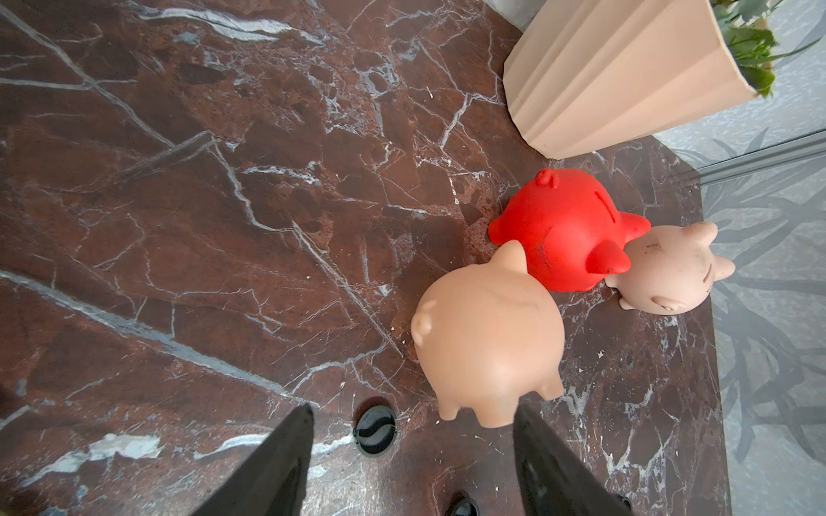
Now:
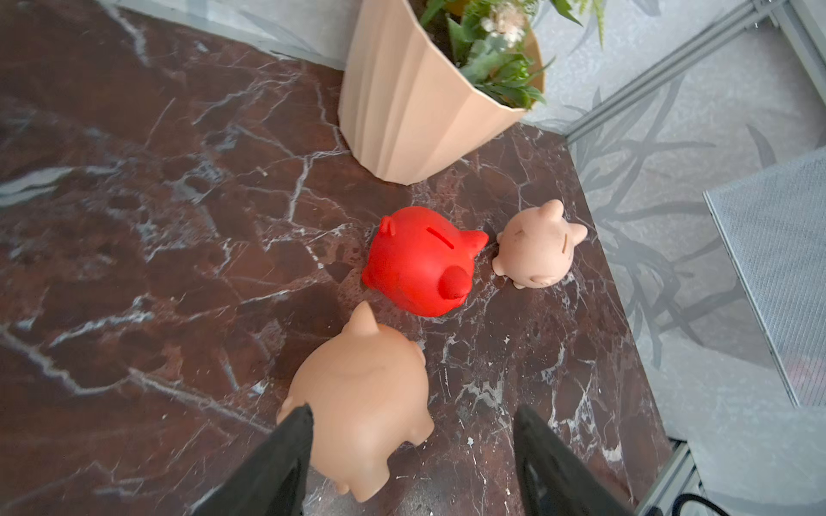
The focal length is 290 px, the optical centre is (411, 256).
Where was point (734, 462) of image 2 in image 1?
out of view
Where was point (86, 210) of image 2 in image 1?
[293, 67]
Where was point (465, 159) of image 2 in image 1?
[604, 155]
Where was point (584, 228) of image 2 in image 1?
[731, 266]
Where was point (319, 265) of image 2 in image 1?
[456, 200]
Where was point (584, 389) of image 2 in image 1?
[662, 443]
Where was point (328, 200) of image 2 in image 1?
[476, 142]
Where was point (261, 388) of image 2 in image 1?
[385, 291]
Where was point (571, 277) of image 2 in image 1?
[674, 322]
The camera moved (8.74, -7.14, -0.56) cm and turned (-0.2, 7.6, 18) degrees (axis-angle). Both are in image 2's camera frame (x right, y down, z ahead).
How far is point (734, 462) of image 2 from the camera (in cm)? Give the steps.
In image 1: out of view, so can't triangulate
Estimated depth ~ 58.7 cm
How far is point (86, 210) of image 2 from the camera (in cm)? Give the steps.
In image 1: (293, 67)
Lens distortion: small, but non-square pixels can throw off triangulation
Estimated depth ~ 22.8 cm
